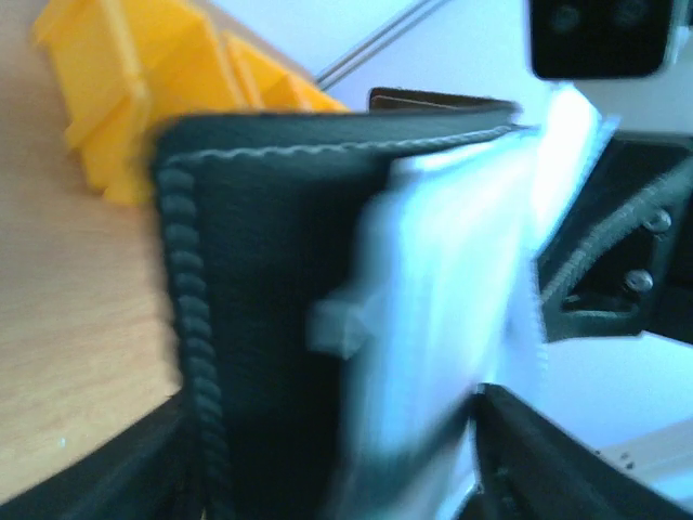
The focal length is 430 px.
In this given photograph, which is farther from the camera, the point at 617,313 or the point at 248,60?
the point at 248,60

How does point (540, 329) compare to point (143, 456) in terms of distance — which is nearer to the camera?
point (143, 456)

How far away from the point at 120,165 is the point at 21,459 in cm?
16.5

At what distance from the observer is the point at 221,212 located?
4.8 centimetres

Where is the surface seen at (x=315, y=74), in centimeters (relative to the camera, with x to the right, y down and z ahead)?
(-5.7, -37.9, 87.8)

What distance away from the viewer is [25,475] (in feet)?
0.624

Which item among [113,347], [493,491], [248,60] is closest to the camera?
[493,491]

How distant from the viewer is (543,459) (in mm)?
65

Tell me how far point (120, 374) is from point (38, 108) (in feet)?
0.612

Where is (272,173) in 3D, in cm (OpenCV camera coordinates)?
(-0.8, -0.9, 4.7)

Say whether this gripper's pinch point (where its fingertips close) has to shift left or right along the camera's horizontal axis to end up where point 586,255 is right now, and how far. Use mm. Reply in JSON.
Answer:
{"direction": "right", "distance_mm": 64}

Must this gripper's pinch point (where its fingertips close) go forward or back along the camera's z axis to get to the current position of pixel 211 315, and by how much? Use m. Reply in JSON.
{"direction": "back", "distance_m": 0.039}

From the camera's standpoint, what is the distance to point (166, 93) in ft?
1.287

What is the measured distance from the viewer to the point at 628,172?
0.417 feet

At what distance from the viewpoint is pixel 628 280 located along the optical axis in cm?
13.6

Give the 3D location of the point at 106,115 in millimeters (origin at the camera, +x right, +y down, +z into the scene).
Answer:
(-150, -90, 267)

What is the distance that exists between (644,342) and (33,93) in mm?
851

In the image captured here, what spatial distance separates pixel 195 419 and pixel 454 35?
2.893 feet

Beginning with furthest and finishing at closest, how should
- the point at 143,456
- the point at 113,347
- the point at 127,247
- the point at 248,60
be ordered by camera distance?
the point at 248,60
the point at 127,247
the point at 113,347
the point at 143,456

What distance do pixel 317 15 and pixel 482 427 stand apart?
0.784 metres

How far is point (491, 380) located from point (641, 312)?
0.080m

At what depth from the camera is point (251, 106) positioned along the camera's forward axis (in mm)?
379

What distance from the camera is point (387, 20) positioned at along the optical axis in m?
0.812

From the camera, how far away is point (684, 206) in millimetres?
129

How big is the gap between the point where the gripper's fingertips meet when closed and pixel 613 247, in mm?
104

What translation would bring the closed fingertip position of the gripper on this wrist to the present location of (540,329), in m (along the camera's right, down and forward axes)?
(0.046, -0.017, 0.004)

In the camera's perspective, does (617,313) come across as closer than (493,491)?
No
